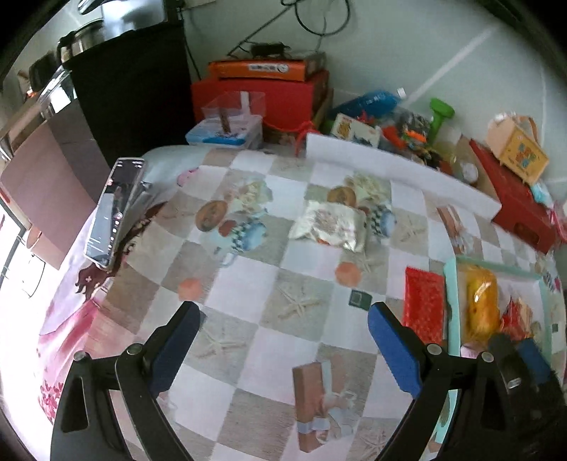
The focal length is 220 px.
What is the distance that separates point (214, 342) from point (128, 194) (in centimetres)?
22.6

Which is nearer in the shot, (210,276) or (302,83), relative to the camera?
(210,276)

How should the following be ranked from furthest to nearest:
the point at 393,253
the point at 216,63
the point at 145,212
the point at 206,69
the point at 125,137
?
1. the point at 206,69
2. the point at 216,63
3. the point at 125,137
4. the point at 145,212
5. the point at 393,253

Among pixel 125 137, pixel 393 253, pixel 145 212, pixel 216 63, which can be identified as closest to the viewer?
pixel 393 253

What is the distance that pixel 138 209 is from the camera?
0.934 ft

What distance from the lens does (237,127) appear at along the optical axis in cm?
39.3

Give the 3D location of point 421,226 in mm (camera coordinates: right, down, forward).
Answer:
(198, -25, 264)

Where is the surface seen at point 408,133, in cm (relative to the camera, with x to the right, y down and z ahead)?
(30.9, -27.1, 41.8)

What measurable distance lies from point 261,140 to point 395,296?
42.4 cm

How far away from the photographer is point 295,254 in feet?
0.80

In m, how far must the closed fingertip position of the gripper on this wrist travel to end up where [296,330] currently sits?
0.09

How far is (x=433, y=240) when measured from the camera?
253mm

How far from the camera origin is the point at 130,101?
291 mm

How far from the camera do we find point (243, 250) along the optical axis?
248 millimetres

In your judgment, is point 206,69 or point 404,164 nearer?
point 404,164

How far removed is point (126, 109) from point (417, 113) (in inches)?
28.35

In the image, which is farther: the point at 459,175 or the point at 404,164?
the point at 459,175

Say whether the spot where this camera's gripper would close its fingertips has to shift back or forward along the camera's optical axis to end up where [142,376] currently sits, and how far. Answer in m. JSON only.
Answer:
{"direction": "back", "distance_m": 0.077}

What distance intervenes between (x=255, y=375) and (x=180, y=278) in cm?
13.3

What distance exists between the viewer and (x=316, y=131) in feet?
1.07

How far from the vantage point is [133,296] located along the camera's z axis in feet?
0.66

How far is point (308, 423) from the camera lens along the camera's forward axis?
0.490 ft

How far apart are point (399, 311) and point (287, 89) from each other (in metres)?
0.44

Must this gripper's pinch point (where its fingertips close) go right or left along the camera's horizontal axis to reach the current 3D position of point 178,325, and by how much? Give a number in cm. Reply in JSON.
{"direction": "left", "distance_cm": 4.6}

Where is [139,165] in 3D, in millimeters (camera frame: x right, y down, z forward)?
(-205, -112, 248)

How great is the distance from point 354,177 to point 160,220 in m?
0.28

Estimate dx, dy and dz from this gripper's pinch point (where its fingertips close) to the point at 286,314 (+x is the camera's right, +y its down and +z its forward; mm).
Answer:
(5, 35, 78)
